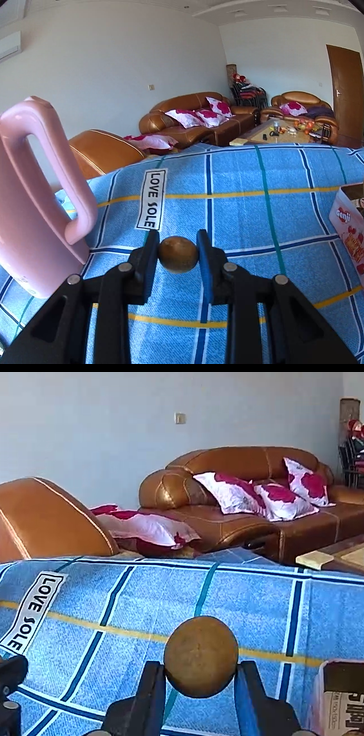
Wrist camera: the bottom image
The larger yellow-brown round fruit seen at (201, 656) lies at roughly 115 mm from the camera.
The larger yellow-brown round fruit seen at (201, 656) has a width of 26 mm.
